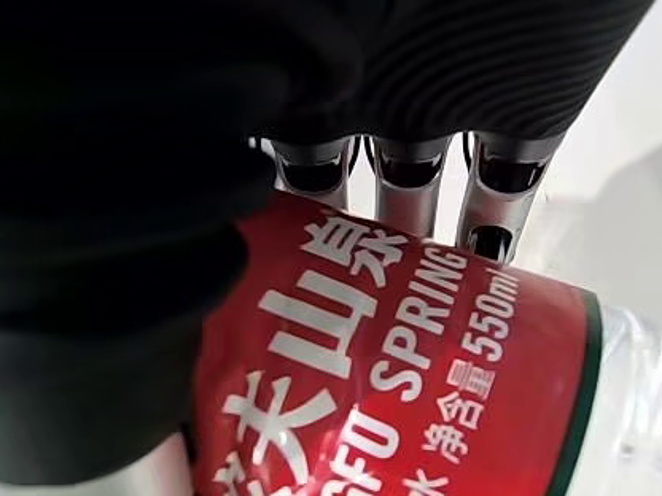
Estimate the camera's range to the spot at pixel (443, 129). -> 0.086 m from the camera.
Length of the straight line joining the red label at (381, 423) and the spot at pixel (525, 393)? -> About 0.024 m, straight-line.
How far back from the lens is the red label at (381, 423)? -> Estimated at 0.072 m.
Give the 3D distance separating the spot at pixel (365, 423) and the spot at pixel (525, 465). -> Just about 0.026 m.
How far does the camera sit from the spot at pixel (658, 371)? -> 0.075 m from the camera.
